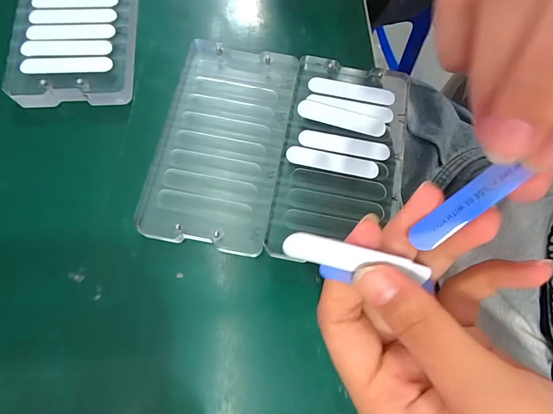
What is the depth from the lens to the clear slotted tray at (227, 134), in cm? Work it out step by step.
Edge pixels: (218, 42), (180, 242)
Real size across the line of sight ≈ 11.8 cm
Size in the image = √((218 - 180)² + (242 - 42)²) = 204 px
Focal length ≈ 330 px
Depth = focal length × real size / size in the image = 330 × 11.8 / 204 = 19.1 cm
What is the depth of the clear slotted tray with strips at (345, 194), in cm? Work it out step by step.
Edge pixels: (331, 59), (293, 260)
Real size across the line of sight ≈ 11.8 cm
Size in the image = √((331 - 293)² + (260 - 59)²) = 205 px
Depth = focal length × real size / size in the image = 330 × 11.8 / 205 = 19.0 cm
